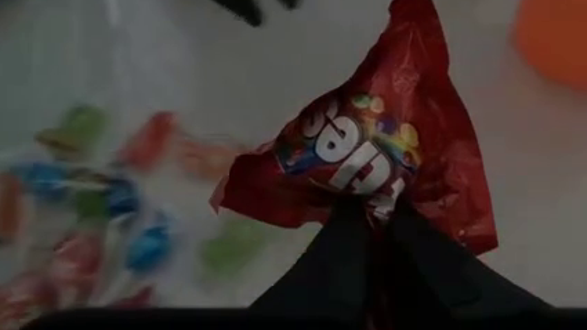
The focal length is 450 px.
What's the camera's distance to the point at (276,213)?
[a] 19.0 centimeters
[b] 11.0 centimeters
[b]
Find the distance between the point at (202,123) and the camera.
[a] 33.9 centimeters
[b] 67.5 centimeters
[a]
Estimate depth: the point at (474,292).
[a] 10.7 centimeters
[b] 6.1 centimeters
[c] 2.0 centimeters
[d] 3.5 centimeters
[b]
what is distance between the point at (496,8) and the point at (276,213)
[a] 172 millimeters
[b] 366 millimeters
[b]
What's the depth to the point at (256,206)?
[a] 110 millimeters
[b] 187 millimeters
[a]
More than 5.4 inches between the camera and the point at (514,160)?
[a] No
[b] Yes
[b]
